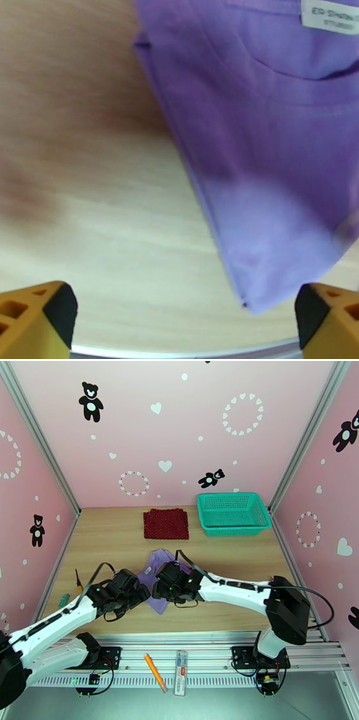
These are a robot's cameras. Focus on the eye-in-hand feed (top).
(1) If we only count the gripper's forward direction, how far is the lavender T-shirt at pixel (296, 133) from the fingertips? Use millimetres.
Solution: 74 millimetres
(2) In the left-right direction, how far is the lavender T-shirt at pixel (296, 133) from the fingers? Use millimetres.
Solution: Right: 61 millimetres
